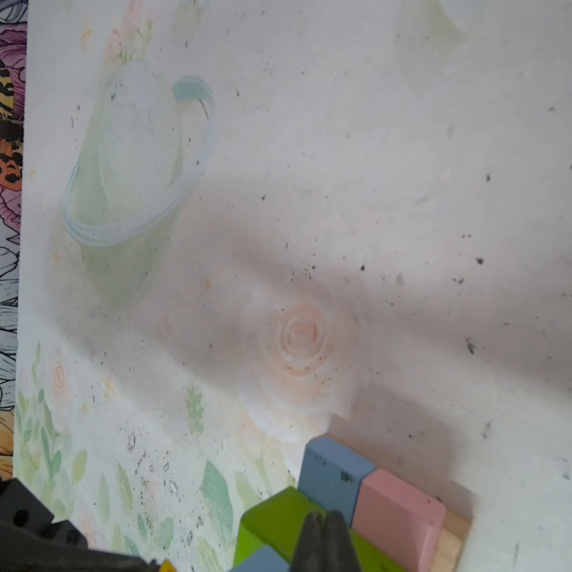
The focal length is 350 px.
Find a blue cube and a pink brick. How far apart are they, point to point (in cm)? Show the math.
Blue cube: pixel (334, 467), depth: about 14.2 cm
Pink brick: pixel (397, 515), depth: about 12.6 cm
Difference across the image: about 2.4 cm
Depth difference = 14.2 - 12.6 = 1.6 cm
Distance = sqrt(difference across the image^2 + depth difference^2) = sqrt(2.4^2 + 1.6^2) = 2.9 cm
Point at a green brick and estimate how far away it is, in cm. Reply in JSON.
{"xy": [271, 522], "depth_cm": 13.2}
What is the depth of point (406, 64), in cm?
15.0
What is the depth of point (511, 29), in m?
0.126
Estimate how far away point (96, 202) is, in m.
0.341
